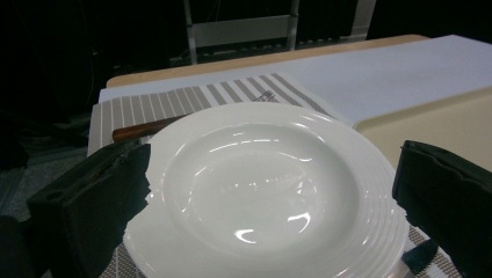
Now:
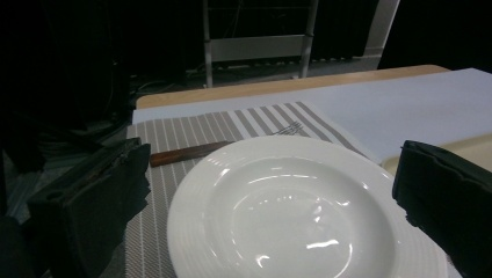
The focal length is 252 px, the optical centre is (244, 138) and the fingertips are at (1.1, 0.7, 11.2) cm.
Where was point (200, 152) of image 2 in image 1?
[166, 125]
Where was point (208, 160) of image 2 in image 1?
[169, 129]
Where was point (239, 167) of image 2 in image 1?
[202, 135]
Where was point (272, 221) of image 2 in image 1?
[234, 187]
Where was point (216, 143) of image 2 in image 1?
[184, 115]
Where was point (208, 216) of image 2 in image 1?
[167, 184]
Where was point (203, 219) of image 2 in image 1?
[162, 187]
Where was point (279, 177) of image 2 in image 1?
[245, 144]
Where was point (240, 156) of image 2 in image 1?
[204, 125]
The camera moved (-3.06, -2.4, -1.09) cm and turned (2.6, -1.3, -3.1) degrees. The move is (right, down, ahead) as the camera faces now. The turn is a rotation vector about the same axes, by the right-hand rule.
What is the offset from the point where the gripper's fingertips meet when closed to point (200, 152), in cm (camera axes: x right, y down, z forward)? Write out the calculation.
Match in image 1: (166, 125)
Lens distortion: small
Corrected for the turn = (166, 125) rotated by (-2.6, 1.3, 3.1) degrees = (173, 132)
Parallax in x = 173 - 200 = -27 px
Pixels from centre = 173 - 244 = -71 px
Depth = (focal length × move right - pixels from centre × move ahead) / parallax = (252 × (-3.06) - (-71) × (-1.09)) / (-27) = (-771.12 - 77.39) / (-27) = -848.51 / (-27) = 31.4 cm
Right of the camera = (x - centre x) × depth / focal length = (200 - 244) × 31.4 / 252 = -5.5 cm
Down from the camera = (y - centre y) × depth / focal length = (152 - 138) × 31.4 / 252 = 1.7 cm
From the fingertips = (right, down, depth) - fingertips = (-5.5, 1.7, 31.4) - (1.1, 0.7, 11.2) = (-6.6, 1.0, 20.2) cm
Between the fingers? no
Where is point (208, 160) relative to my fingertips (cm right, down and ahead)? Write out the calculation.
Match in image 1: (169, 129)
Lens distortion: small
Corrected for the turn = (169, 129) rotated by (-2.6, 1.3, 3.1) degrees = (176, 137)
Parallax in x = 176 - 208 = -32 px
Pixels from centre = 176 - 244 = -68 px
Depth = (focal length × move right - pixels from centre × move ahead) / parallax = (252 × (-3.06) - (-68) × (-1.09)) / (-32) = (-771.12 - 74.12) / (-32) = -845.24 / (-32) = 26.4 cm
Right of the camera = (x - centre x) × depth / focal length = (208 - 244) × 26.4 / 252 = -3.8 cm
Down from the camera = (y - centre y) × depth / focal length = (160 - 138) × 26.4 / 252 = 2.3 cm
From the fingertips = (right, down, depth) - fingertips = (-3.8, 2.3, 26.4) - (1.1, 0.7, 11.2) = (-4.9, 1.6, 15.2) cm
Between the fingers? no
